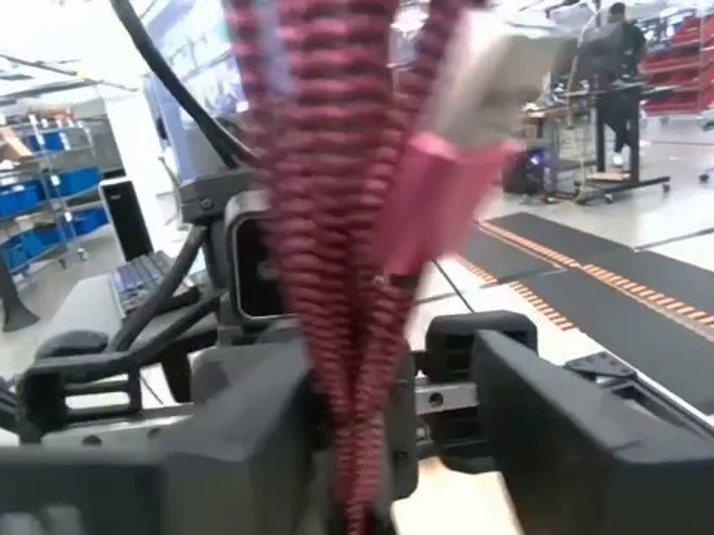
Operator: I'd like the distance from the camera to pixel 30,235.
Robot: 4.46 metres
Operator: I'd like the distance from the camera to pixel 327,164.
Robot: 0.07 metres
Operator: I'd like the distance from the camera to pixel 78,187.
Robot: 4.83 metres
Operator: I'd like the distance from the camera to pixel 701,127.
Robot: 4.55 metres
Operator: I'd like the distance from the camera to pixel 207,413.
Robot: 0.07 metres
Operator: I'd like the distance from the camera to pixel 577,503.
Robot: 0.06 metres
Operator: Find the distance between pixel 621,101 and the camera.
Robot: 4.31 metres
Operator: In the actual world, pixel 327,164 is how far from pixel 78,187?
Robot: 5.59 metres
